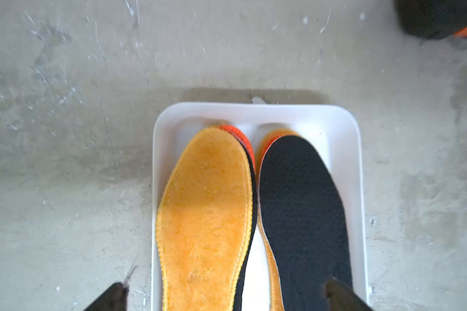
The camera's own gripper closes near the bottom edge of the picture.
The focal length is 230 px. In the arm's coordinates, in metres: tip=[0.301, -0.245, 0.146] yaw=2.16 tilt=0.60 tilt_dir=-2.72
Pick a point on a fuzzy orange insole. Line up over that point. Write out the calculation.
Fuzzy orange insole: pixel (203, 222)
Spot straight below the gripper: (217, 246)
Offset right in the image ≈ -0.011 m
Offset up in the image ≈ 0.019 m
Image right, in the arm's axes = (cos(yaw), sin(yaw)) = (cos(2.16), sin(2.16)) = (-0.556, 0.831)
Image up, in the arm's axes = (-sin(yaw), cos(yaw)) = (-0.831, -0.556)
Move = offset right · image right + offset up · image up = -0.011 · (-0.556, 0.831) + 0.019 · (-0.831, -0.556) = (-0.010, -0.020) m
New position = tip + move = (0.301, -0.245) + (-0.010, -0.020) = (0.291, -0.265) m
Distance to move = √((-0.010)² + (-0.020)²) = 0.022 m
Lined up before the move (within 0.02 m)? 0.022 ≥ 0.02, so no
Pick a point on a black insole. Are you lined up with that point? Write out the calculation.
Black insole: pixel (301, 215)
Spot straight below the gripper: (217, 246)
Offset right in the image ≈ 0.079 m
Offset up in the image ≈ 0.023 m
Image right, in the arm's axes = (cos(yaw), sin(yaw)) = (cos(2.16), sin(2.16)) = (-0.556, 0.831)
Image up, in the arm's axes = (-sin(yaw), cos(yaw)) = (-0.831, -0.556)
Move = offset right · image right + offset up · image up = 0.079 · (-0.556, 0.831) + 0.023 · (-0.831, -0.556) = (-0.063, 0.053) m
New position = tip + move = (0.301, -0.245) + (-0.063, 0.053) = (0.238, -0.192) m
Distance to move = √((-0.063)² + 0.053²) = 0.082 m
Lined up (within 0.02 m)? 0.082 ≥ 0.02, so no
